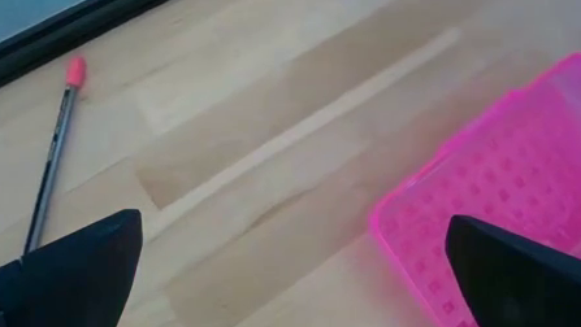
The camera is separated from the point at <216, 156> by 0.31 m.
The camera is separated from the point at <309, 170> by 0.32 m.
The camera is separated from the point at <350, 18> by 0.36 m.
